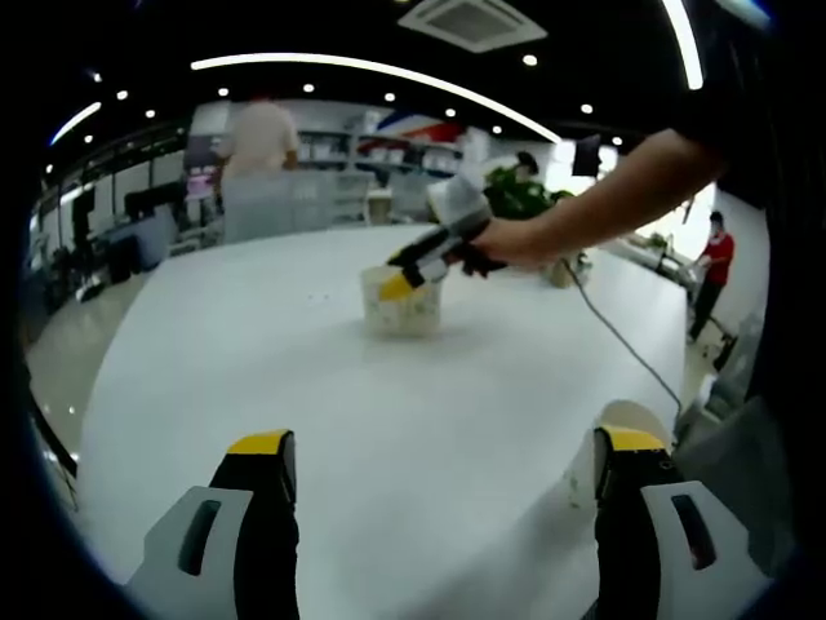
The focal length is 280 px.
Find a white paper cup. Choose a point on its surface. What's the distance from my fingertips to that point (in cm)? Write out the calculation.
Where the fingertips would meet: pixel (432, 421), depth ≈ 12.4 cm
White paper cup: pixel (414, 315), depth ≈ 41.2 cm
Forward = object depth - fingertip depth = 41.2 - 12.4 = 28.8 cm
Right of the fingertips ≈ -3.2 cm
Down from the fingertips ≈ -5.0 cm
Straight-line distance = √(forward² + right² + down²) = √(28.8² + (-3.2)² + (-5.0)²) = 29.4 cm
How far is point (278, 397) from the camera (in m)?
0.268
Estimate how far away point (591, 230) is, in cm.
26.2
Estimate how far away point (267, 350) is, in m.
0.333
